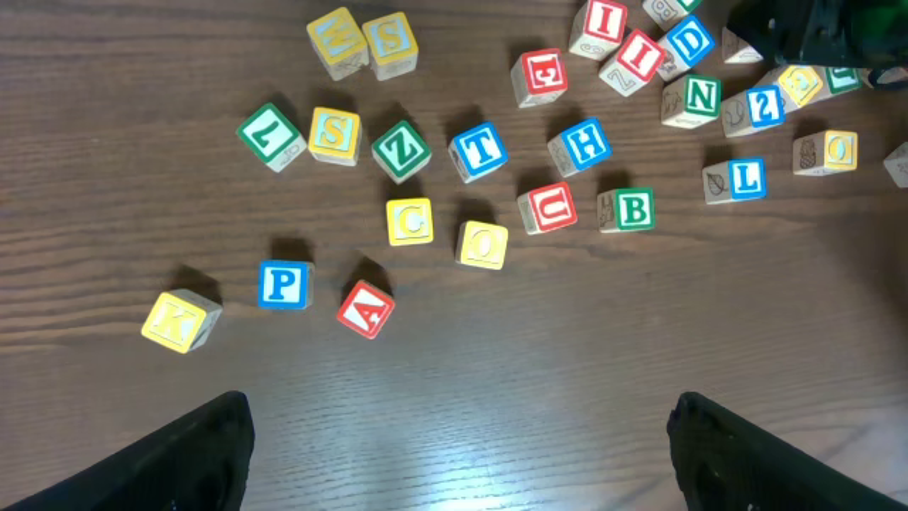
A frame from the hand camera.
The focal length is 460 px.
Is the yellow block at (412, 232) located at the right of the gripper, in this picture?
No.
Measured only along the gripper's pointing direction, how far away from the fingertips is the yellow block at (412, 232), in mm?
217 mm.
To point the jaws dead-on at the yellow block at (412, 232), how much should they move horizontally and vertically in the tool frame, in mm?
30 mm left and 51 mm down.
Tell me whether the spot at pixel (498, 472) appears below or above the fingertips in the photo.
Below.
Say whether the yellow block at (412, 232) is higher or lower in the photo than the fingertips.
Higher.
